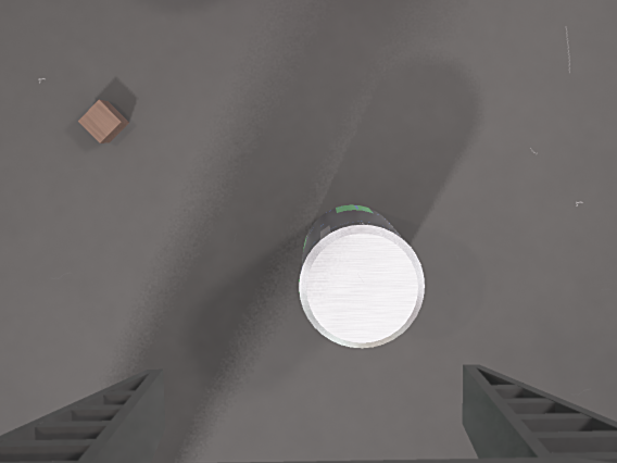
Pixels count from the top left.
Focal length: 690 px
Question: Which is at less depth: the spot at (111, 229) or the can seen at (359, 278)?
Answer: That's the can seen at (359, 278).

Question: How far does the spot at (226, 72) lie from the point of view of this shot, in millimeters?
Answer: Looks like 467 mm.

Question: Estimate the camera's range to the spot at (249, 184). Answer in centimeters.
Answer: 47.6 cm, roughly.

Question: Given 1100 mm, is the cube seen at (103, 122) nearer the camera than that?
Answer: Yes.

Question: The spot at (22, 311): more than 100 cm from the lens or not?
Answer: No.

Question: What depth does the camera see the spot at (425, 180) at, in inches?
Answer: That's 18.7 in.

